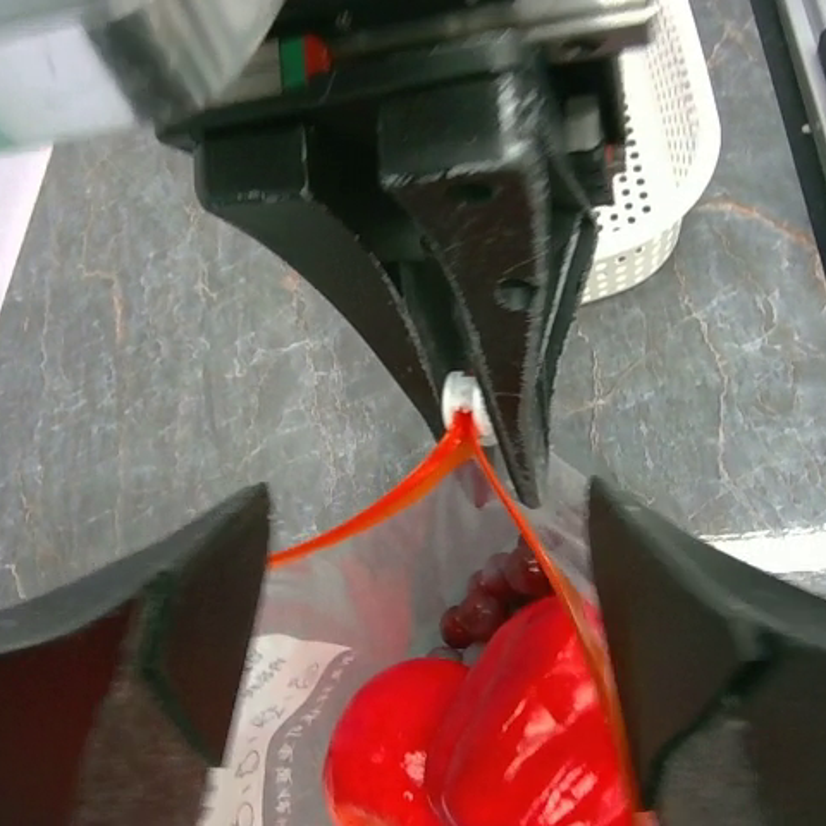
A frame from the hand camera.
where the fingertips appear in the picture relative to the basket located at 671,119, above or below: below
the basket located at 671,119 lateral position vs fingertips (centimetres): right 15.2
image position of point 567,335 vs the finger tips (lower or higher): higher
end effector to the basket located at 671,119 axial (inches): 13.1
